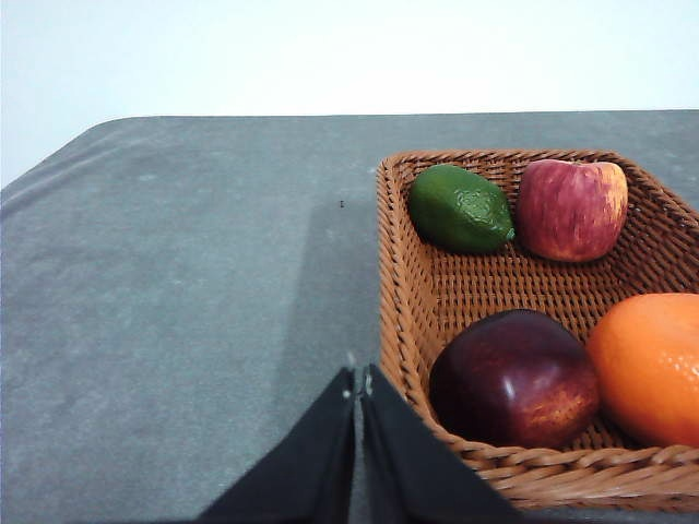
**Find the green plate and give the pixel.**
I can't find the green plate in this picture.

**From the camera, how far is the spot at pixel <259, 257>?**
About 39.4 cm.

**Locate an orange and estimate the distance from the camera (centimetres).**
<651, 366>, 20.1 cm

**At which pixel can you see a red apple, and how far away, in centimetres?**
<571, 207>, 31.8 cm

**At which pixel can you see the dark purple fruit, and how far away, in centimetres?**
<513, 378>, 19.3 cm

